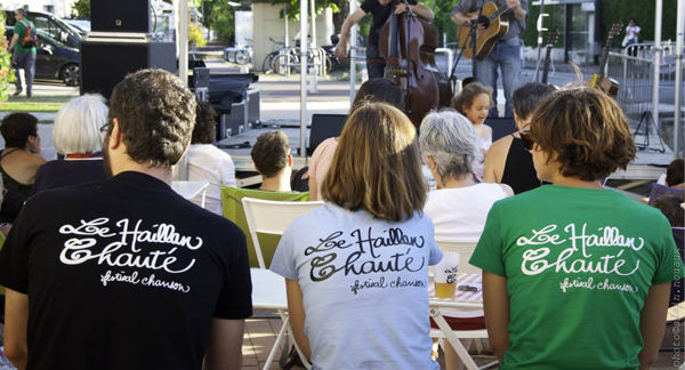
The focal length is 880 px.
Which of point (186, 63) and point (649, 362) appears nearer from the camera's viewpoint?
point (649, 362)

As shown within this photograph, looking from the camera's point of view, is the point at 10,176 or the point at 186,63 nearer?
the point at 10,176

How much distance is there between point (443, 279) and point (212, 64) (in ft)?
90.3

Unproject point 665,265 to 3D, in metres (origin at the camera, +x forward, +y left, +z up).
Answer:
(2.14, -0.79, -0.20)

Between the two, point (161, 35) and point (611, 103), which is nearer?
point (611, 103)

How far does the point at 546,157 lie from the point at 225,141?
22.8ft

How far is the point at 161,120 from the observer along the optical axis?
6.12 feet

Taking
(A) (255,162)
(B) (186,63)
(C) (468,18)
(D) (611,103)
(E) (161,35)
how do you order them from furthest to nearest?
(E) (161,35) → (C) (468,18) → (B) (186,63) → (A) (255,162) → (D) (611,103)

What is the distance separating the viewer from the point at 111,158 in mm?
1910

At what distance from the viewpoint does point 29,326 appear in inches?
71.4

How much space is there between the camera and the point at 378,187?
7.30ft

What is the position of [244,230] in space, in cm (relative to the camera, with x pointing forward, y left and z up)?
(426, 47, -22)

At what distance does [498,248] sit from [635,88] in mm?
8329

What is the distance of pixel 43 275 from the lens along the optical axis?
1.76 meters

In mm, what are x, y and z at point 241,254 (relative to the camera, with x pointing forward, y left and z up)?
(1847, 213, -146)

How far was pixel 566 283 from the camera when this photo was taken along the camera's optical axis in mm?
2049

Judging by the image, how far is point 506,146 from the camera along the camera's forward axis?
4.15 meters

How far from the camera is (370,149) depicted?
2.25 meters

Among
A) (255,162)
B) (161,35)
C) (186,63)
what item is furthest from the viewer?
(161,35)

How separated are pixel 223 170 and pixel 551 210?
9.79 feet

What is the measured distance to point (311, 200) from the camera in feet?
13.8

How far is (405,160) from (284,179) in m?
2.31

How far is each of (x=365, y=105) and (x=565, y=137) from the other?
0.53m
